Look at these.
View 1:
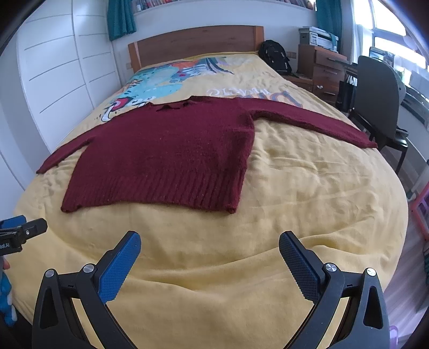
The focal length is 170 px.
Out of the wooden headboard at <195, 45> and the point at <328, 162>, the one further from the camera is the wooden headboard at <195, 45>.
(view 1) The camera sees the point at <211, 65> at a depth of 112.7 centimeters.
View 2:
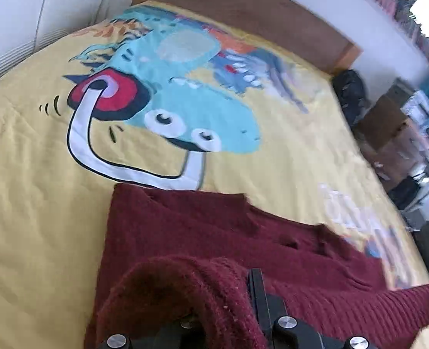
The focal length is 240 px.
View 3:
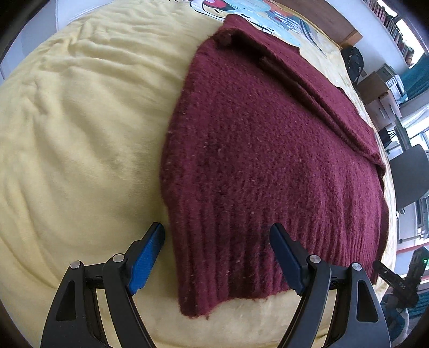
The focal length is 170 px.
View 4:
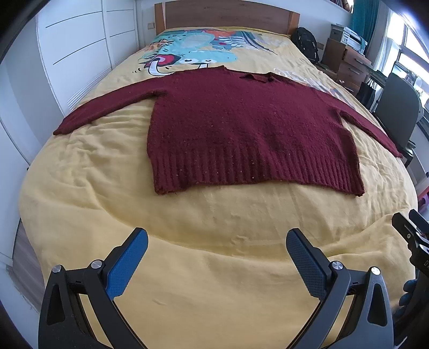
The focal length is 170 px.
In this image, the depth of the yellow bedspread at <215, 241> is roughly 20.9 centimeters.
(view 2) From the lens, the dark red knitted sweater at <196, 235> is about 28.1 centimeters away.
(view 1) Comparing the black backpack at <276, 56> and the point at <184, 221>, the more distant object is the black backpack at <276, 56>.
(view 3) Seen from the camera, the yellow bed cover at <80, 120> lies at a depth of 10.6 centimeters.
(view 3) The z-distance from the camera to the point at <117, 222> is 10.3 centimeters.
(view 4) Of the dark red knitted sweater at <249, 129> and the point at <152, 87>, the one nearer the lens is the dark red knitted sweater at <249, 129>.
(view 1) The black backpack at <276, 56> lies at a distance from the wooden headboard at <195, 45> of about 85.6 centimeters.
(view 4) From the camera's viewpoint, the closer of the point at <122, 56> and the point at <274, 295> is the point at <274, 295>.
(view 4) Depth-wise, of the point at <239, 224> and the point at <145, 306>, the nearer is the point at <145, 306>.
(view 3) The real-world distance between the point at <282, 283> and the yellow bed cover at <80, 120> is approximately 23.5 centimeters.
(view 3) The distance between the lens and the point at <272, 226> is 10.7 centimeters.
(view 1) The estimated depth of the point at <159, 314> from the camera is 13.3 centimeters.
